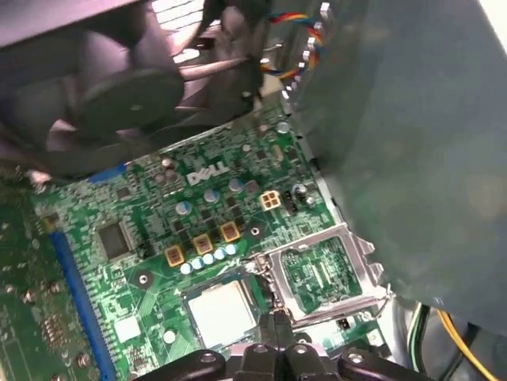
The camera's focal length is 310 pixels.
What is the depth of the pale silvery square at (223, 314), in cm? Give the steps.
Real size ≈ 3.3 cm
Edges: (197, 325), (248, 304)
Apparent size = √((248 − 197)² + (325 − 304)²) = 55 px
Distance = focal length × real size ÷ apparent size = 310 × 3.3 ÷ 55 = 18.6 cm
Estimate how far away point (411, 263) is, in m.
0.14
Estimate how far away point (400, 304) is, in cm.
21.0
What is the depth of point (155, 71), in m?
0.10
